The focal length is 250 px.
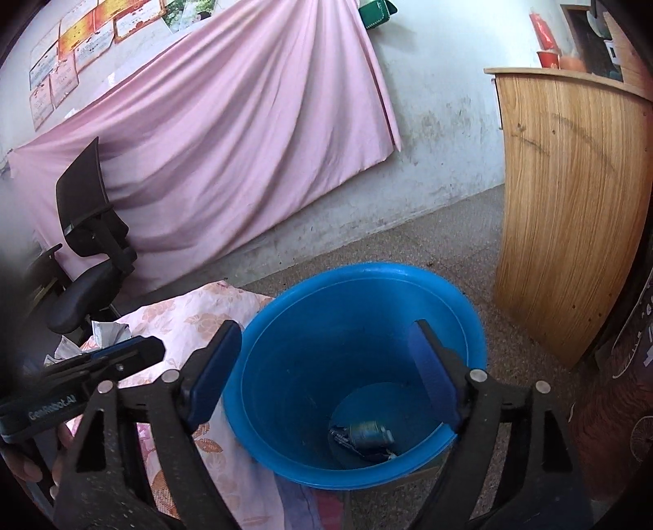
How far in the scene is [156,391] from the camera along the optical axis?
61 millimetres

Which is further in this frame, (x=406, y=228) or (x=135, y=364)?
(x=406, y=228)

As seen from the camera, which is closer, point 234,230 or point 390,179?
point 234,230

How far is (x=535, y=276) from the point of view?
0.472 metres

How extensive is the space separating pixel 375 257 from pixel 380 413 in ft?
2.640

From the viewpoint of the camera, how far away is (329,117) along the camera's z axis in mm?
876

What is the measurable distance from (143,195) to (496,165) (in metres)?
1.965

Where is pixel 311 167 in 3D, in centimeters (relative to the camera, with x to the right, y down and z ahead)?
(-4.6, -37.1, 96.3)

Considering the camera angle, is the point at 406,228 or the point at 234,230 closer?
the point at 234,230

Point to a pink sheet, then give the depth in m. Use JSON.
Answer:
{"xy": [228, 134], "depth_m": 0.840}

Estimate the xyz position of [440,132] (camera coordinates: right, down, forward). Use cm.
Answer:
(61.8, -66.7, 108.7)

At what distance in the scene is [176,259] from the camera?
0.991 meters

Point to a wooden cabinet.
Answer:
(571, 195)

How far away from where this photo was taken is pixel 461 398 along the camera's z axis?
60 mm

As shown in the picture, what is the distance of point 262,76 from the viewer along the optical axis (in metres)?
0.766

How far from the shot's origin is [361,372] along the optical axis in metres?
0.415

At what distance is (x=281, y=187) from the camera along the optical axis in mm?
979

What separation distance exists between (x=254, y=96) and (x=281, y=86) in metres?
0.114

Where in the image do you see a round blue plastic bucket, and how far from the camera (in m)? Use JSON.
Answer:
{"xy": [355, 367], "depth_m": 0.406}

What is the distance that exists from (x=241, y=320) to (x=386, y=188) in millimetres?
1042
